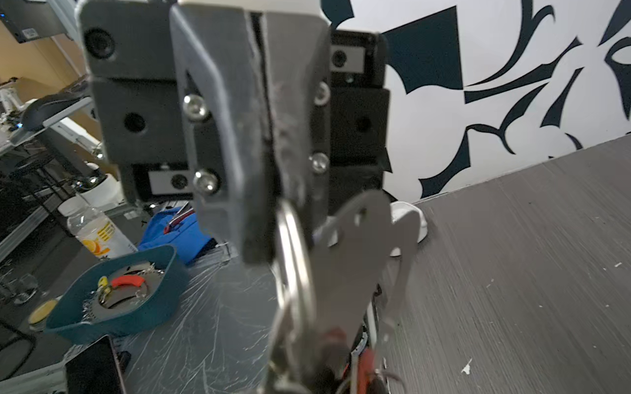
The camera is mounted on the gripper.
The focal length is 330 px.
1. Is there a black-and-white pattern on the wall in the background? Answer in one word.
Yes
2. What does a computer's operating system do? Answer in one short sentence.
It manages the computer's hardware and lets other programs run.
3. Say which is nearer to the lens: point (544, 38) or the spot at pixel (364, 368).
The spot at pixel (364, 368).
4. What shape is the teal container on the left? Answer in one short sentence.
It is a rectangular tub with rounded corners.
5. Point (604, 379) — depth? Round it.
0.31 metres.
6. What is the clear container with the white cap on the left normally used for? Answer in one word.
Drinking
